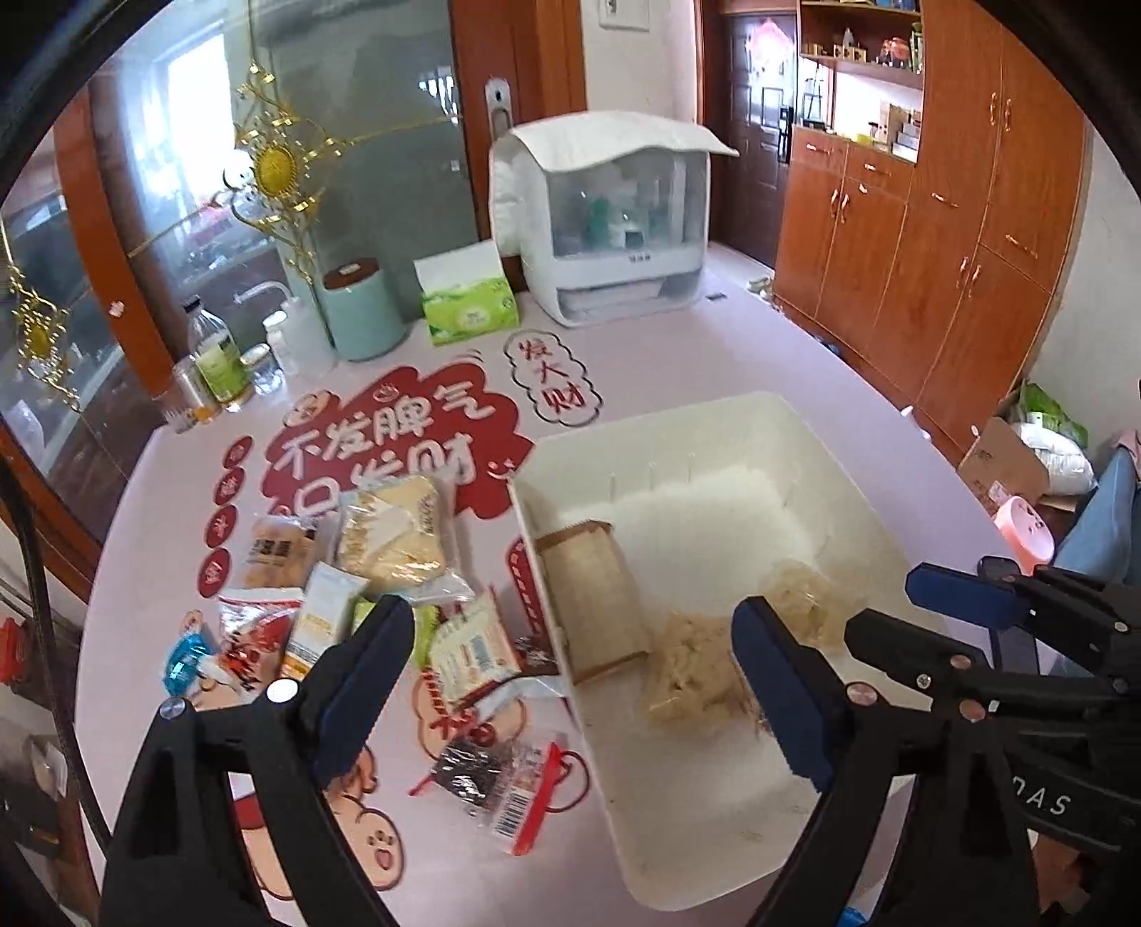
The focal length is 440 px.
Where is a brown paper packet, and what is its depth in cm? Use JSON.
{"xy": [591, 599], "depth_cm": 31.1}
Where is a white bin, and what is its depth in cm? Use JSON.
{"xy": [714, 408], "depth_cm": 34.5}
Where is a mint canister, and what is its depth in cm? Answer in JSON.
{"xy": [359, 306], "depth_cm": 52.6}
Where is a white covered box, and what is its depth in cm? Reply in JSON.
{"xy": [612, 229], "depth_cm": 50.7}
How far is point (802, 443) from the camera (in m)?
0.328
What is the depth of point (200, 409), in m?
0.522
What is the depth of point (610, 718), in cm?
26.7
